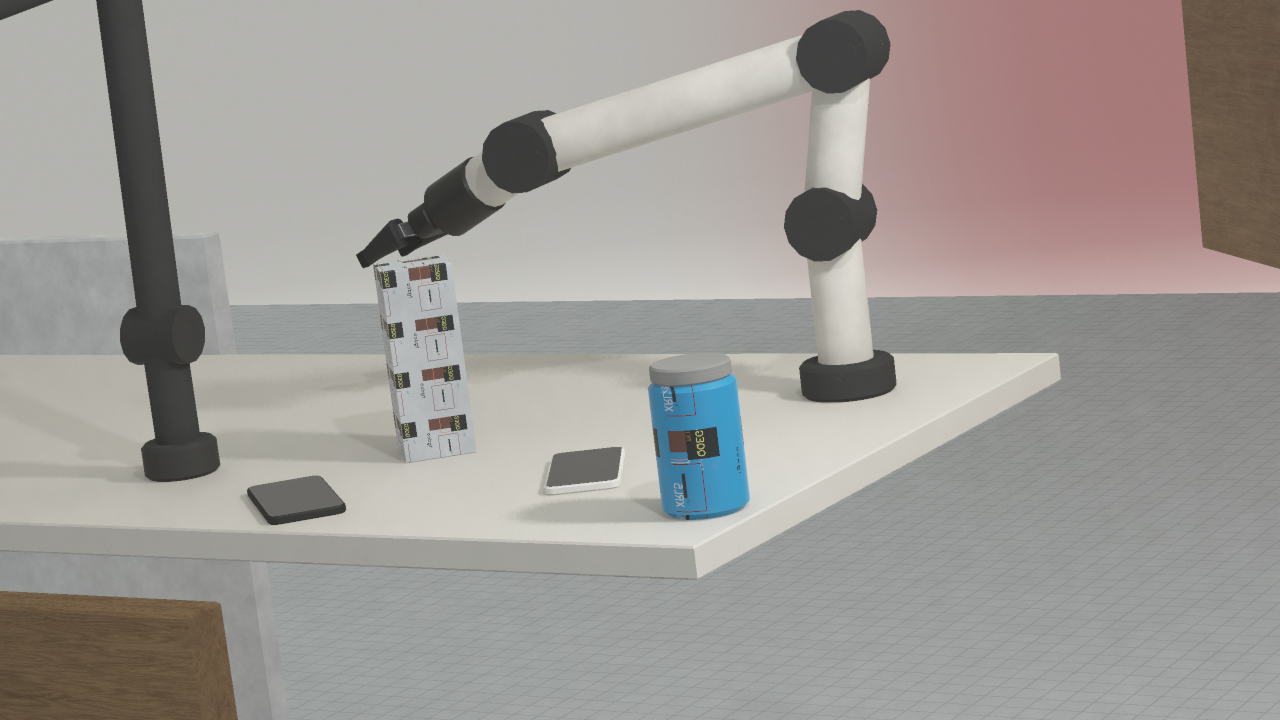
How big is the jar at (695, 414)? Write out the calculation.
True size ≈ 14.4 cm
Edge pixels: (688, 354), (707, 518)
Size in the image = √((707 − 688)² + (518 − 354)²) = 165 px
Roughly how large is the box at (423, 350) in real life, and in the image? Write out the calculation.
True size ≈ 19.8 cm
Edge pixels: (411, 258), (438, 457)
Size in the image = √((438 − 411)² + (457 − 258)²) = 201 px
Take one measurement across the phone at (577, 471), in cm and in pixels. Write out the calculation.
True size ≈ 7.0 cm
Edge pixels: (547, 475), (622, 466)
Size in the image = √((622 − 547)² + (475 − 466)²) = 76 px
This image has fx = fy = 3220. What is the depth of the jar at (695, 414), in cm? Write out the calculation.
Depth = focal length × true size ÷ size in the image = 3220 × 14.4 ÷ 165 = 281.0 cm
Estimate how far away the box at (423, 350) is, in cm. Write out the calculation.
Depth = focal length × true size ÷ size in the image = 3220 × 19.8 ÷ 201 = 317.2 cm
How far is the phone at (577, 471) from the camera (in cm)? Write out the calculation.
Depth = focal length × true size ÷ size in the image = 3220 × 7.0 ÷ 76 = 296.6 cm
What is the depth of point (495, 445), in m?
3.21
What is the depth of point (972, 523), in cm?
567.5
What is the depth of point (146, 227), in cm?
319.2
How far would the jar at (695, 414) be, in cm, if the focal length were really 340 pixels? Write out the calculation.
Depth = focal length × true size ÷ size in the image = 340 × 14.4 ÷ 165 = 29.7 cm
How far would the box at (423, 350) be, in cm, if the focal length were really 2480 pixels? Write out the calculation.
Depth = focal length × true size ÷ size in the image = 2480 × 19.8 ÷ 201 = 244.3 cm
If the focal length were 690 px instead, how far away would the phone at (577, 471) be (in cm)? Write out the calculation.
Depth = focal length × true size ÷ size in the image = 690 × 7.0 ÷ 76 = 63.6 cm
